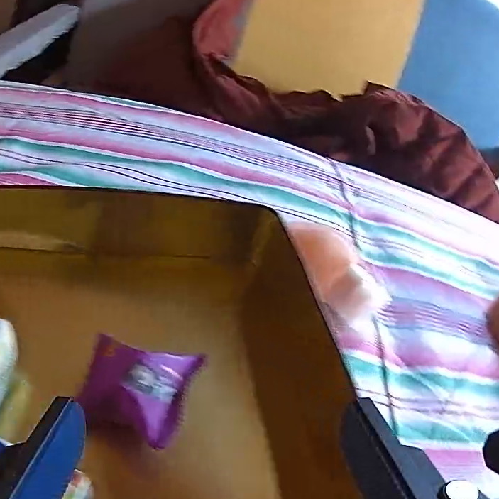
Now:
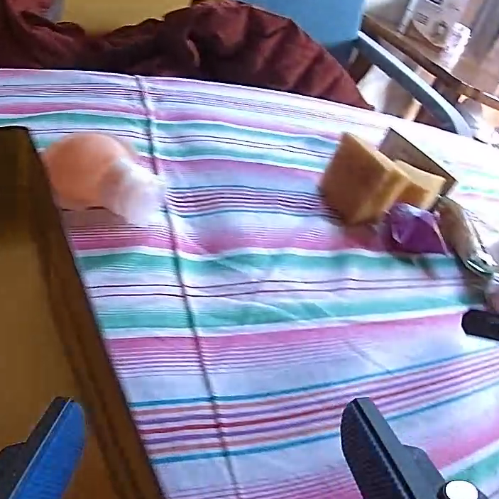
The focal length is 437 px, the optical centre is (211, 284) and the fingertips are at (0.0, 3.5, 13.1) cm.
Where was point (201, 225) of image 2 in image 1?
[400, 337]
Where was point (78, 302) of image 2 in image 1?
[344, 406]
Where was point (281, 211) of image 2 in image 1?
[460, 335]
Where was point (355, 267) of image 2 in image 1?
out of view
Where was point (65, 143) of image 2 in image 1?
[309, 235]
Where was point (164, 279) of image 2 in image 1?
[374, 386]
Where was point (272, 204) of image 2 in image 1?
[454, 326]
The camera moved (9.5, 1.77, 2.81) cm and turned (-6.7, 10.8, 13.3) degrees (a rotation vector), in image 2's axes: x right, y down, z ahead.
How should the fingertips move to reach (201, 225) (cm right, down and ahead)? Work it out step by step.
In image 1: (400, 337)
Lens distortion: too large to triangulate
Estimated depth ≈ 31.2 cm
Right of the camera = (x - centre x) × depth / focal length = (201 - 211) × 31.2 / 437 = -0.7 cm
Down from the camera = (y - centre y) × depth / focal length = (225 - 284) × 31.2 / 437 = -4.2 cm
From the fingertips = (right, down, depth) - fingertips = (-0.7, -4.2, 31.2) - (0.0, 3.5, 13.1) = (-0.7, -7.7, 18.1) cm
Between the fingers? no
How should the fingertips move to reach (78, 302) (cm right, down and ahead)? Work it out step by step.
In image 1: (344, 406)
Lens distortion: large, but it mostly cancels out here
With the camera's turn undone = (344, 406) rotated by (6.7, -10.8, -13.3) degrees = (274, 327)
Shift in x = 274 - 78 = 196 px
Pixels from centre = 274 - 211 = 63 px
Depth = (focal length × move right - pixels from centre × move ahead) / shift = (437 × 9.5 - 63 × 2.81) / 196 = (4151.5 - 177.03) / 196 = 3974.47 / 196 = 20.3 cm
Right of the camera ≈ -6.4 cm
Down from the camera ≈ 0.9 cm
From the fingertips = (right, down, depth) - fingertips = (-6.4, 0.9, 20.3) - (0.0, 3.5, 13.1) = (-6.4, -2.6, 7.2) cm
Between the fingers? no
